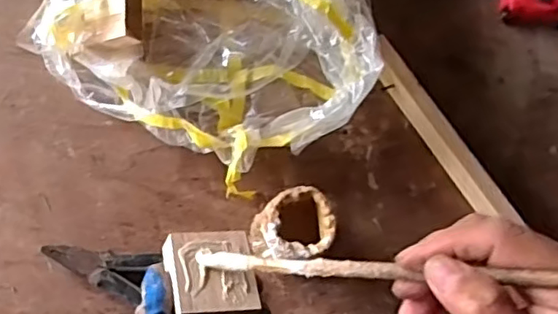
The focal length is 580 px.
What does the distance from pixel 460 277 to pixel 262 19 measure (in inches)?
17.04

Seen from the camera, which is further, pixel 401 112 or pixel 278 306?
pixel 401 112

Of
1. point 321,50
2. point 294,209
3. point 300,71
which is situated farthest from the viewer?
point 300,71

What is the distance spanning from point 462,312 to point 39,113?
0.461 meters

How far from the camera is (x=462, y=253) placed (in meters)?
0.335

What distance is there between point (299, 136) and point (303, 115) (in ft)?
0.073

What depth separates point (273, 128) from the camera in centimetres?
62.4

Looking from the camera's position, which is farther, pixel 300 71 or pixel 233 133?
pixel 300 71

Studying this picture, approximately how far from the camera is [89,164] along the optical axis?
0.593 m

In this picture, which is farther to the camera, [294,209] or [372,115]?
[372,115]

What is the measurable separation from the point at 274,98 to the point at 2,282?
0.349 meters

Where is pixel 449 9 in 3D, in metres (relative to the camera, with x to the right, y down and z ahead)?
(0.188, -0.172, 0.742)

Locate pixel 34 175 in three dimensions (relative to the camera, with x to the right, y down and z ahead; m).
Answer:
(-0.259, 0.021, 0.577)

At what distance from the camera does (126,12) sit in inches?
23.36

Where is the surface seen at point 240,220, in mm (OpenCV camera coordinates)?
(-44, 67, 624)

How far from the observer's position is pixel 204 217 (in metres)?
0.612

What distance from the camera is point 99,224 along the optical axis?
1.911 ft

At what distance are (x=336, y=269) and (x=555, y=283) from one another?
11.0 centimetres

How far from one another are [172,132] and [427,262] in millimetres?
336

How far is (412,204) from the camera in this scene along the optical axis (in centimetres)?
67.2

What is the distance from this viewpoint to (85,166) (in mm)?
591

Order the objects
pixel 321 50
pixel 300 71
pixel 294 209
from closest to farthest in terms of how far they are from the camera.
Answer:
pixel 294 209
pixel 321 50
pixel 300 71

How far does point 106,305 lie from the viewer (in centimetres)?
56.3
